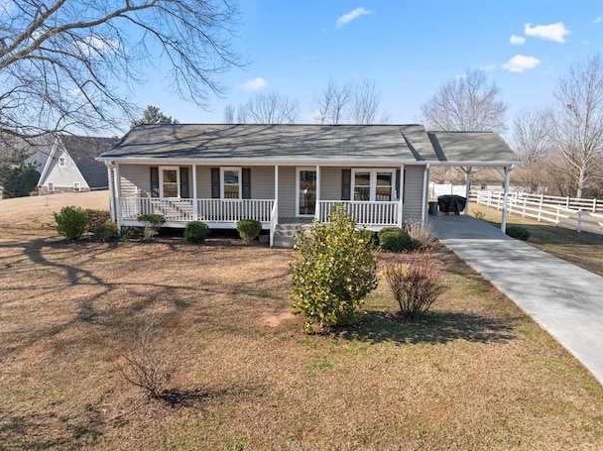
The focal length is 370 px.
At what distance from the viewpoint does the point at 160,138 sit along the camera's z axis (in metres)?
16.0

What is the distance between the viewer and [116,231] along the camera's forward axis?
13.8 meters

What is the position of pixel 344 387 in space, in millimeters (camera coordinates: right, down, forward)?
(496, 1851, 4320)

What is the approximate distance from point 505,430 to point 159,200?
42.7 feet

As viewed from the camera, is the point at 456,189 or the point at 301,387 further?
the point at 456,189

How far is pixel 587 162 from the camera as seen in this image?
29186 millimetres

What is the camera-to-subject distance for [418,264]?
664cm

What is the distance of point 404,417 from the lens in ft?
12.3

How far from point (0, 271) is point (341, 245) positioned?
30.5 ft

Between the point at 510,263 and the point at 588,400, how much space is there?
21.2 ft

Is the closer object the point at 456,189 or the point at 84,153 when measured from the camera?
the point at 84,153

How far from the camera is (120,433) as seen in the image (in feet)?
11.8

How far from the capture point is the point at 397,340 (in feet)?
18.1

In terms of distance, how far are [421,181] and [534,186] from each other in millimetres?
27400

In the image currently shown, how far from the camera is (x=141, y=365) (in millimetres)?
4247

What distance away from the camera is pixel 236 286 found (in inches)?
322

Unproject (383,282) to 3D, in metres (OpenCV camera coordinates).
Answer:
(1.82, 1.27, 8.33)

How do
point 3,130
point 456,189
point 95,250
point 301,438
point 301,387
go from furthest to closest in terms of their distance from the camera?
point 456,189 → point 3,130 → point 95,250 → point 301,387 → point 301,438

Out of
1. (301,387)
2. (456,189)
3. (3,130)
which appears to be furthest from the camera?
(456,189)

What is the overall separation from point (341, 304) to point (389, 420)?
1.89 metres

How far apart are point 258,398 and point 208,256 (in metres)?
7.58

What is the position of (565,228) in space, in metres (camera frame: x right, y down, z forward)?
(12.73, 0.14, 17.98)

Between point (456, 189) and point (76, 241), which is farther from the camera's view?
point (456, 189)
